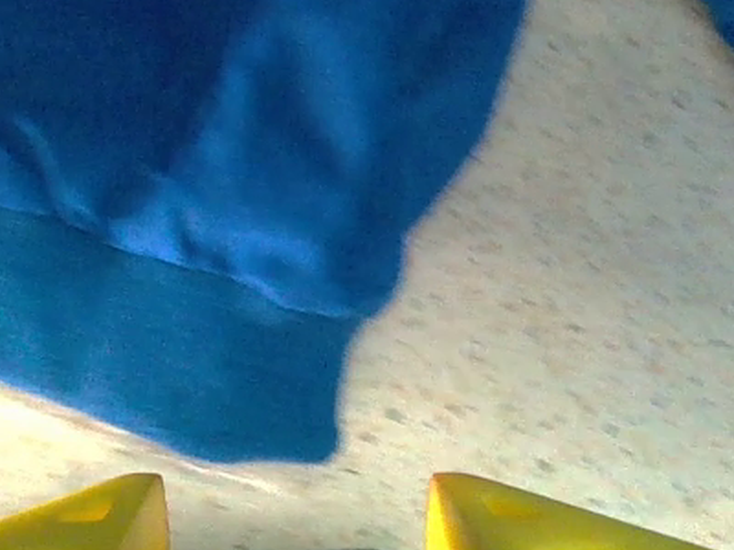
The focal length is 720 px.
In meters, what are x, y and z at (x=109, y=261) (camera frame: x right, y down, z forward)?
(-0.068, -0.004, 0.183)

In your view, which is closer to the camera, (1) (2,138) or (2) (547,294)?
(1) (2,138)

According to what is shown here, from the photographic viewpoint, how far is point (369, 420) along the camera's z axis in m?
0.217

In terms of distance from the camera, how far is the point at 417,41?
176mm

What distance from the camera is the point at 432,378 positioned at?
0.716ft

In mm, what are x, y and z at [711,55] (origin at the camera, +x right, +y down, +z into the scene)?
(98, -63, 213)

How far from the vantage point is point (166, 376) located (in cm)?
19.1

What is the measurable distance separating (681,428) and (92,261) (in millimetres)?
183

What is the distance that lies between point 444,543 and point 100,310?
12.8 centimetres

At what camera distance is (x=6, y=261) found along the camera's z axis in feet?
0.557

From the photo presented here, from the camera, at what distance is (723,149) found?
219 mm

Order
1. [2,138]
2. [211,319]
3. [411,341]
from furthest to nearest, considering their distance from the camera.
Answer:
[411,341]
[211,319]
[2,138]

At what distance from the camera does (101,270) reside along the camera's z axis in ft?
0.601

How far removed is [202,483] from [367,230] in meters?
0.094

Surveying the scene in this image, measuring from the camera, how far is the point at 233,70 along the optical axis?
17.2 cm

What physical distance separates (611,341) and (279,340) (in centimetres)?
10.1

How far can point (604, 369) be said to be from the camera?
226 millimetres

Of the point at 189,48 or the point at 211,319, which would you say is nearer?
the point at 189,48

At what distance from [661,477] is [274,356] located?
5.08 inches

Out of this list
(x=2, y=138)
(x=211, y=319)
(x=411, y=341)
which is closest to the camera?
(x=2, y=138)

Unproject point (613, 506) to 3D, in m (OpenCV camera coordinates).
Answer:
(0.076, 0.072, 0.236)

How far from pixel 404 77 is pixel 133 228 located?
0.255 feet

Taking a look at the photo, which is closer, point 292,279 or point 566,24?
point 292,279
